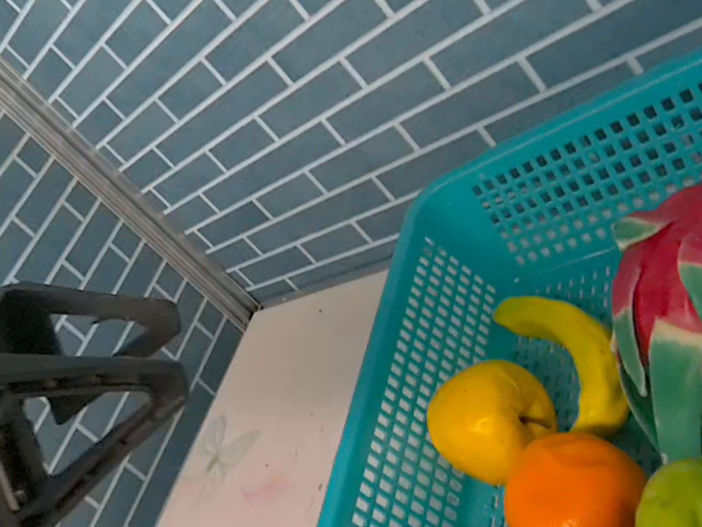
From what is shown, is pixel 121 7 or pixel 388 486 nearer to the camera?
pixel 388 486

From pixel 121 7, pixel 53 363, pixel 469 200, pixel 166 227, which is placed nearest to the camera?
pixel 53 363

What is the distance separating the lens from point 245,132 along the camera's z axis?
0.788 m

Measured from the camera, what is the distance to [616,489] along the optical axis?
0.423m

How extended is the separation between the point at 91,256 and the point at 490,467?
58.2 cm

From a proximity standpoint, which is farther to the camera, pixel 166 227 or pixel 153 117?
pixel 166 227

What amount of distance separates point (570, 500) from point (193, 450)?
517 mm

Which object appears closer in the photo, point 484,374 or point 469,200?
point 484,374

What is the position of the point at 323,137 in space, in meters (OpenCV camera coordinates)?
(-0.036, -0.121, 0.760)

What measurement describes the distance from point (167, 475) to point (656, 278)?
641mm

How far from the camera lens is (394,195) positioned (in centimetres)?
79.8

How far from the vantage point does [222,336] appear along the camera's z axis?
0.997 m

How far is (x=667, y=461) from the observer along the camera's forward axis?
0.426 meters

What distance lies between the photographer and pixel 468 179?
24.68 inches

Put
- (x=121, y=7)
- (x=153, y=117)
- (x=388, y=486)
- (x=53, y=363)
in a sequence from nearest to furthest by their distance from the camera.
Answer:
(x=53, y=363), (x=388, y=486), (x=121, y=7), (x=153, y=117)

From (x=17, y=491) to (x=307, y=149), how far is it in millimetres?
605

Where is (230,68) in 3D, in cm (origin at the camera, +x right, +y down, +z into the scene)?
(-12.9, -18.7, 72.5)

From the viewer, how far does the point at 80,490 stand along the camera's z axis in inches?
8.53

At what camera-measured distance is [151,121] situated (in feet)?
2.670

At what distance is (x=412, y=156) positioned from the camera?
2.460 feet

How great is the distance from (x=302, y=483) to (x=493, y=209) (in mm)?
287

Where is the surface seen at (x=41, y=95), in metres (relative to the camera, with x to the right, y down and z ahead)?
(-0.394, -0.203, 0.834)

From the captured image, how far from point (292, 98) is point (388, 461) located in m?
0.379
